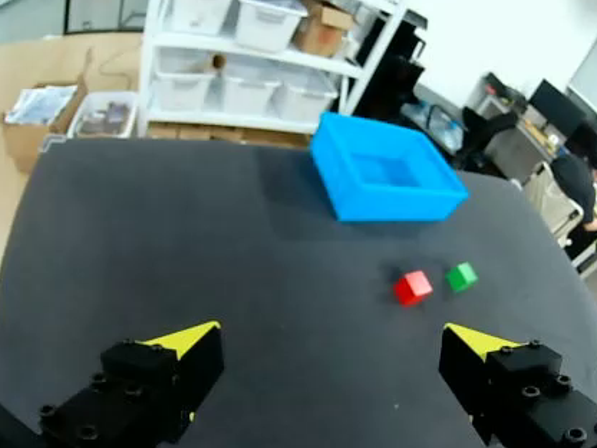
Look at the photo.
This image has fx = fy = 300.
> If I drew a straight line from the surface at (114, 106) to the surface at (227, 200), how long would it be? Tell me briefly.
The 3D distance between the surface at (114, 106) and the surface at (227, 200) comes to 137.9 cm.
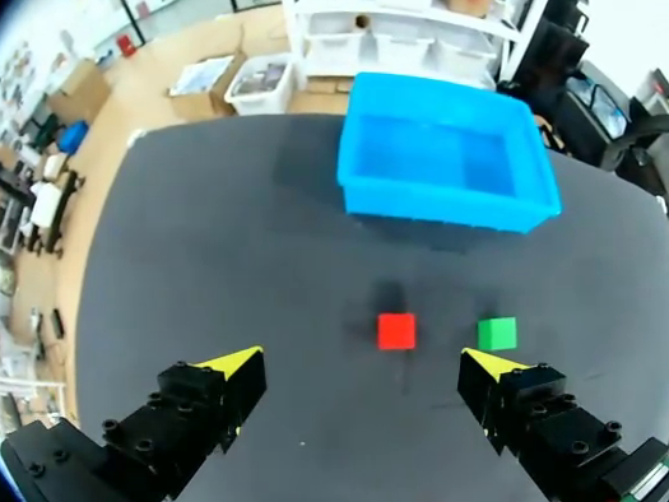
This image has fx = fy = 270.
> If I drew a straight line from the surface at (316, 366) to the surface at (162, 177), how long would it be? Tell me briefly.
The 3D distance between the surface at (316, 366) and the surface at (162, 177) comes to 32.8 cm.
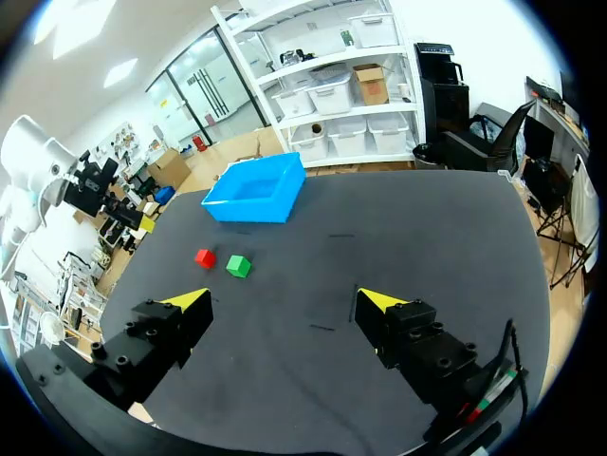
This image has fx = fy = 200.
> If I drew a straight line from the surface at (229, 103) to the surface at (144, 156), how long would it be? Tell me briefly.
The 3D distance between the surface at (229, 103) and the surface at (144, 156) comes to 241.6 cm.
